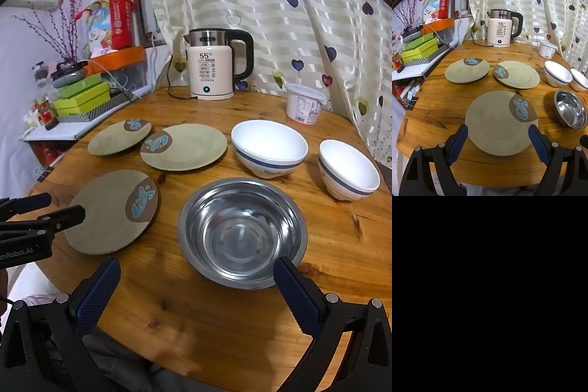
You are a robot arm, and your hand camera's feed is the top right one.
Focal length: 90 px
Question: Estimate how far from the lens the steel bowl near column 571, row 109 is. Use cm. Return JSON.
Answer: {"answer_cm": 19.5}

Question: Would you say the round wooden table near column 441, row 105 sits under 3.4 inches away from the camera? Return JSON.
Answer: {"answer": false}

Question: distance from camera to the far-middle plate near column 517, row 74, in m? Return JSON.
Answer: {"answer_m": 0.284}

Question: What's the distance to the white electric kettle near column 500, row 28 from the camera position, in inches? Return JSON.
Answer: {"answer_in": 15.6}

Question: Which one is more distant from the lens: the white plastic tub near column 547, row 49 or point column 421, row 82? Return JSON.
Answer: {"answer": "point column 421, row 82"}

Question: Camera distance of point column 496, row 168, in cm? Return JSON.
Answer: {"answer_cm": 12.9}

